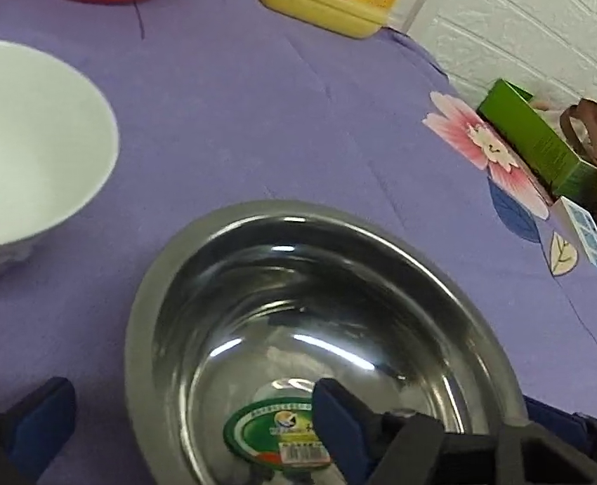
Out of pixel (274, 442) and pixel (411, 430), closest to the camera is pixel (411, 430).
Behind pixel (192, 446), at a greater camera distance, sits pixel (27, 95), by 0.031 m.
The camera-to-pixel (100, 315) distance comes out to 0.175 m.
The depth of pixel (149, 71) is 0.299 m.
